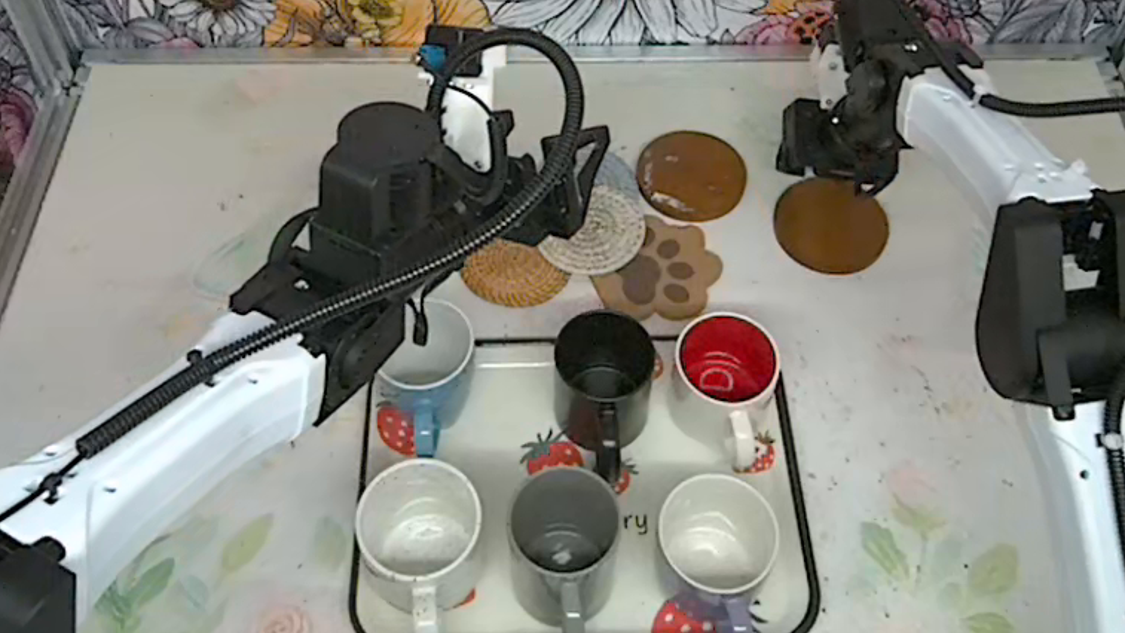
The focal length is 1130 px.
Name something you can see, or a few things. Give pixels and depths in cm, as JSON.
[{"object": "woven rattan round coaster", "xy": [508, 272], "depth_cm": 105.8}, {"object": "cork paw print coaster", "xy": [672, 272], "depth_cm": 105.9}, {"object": "scratched brown round coaster", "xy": [690, 176], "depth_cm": 114.0}, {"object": "white mug red inside", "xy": [724, 366], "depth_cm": 96.5}, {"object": "grey mug", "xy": [565, 526], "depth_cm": 86.7}, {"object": "white mug purple handle", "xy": [717, 535], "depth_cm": 88.9}]
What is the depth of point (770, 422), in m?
0.947
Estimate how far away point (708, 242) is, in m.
1.090
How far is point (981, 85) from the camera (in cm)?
82.5
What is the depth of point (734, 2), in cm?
125.1
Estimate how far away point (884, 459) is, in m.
0.941
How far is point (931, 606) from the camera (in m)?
0.866
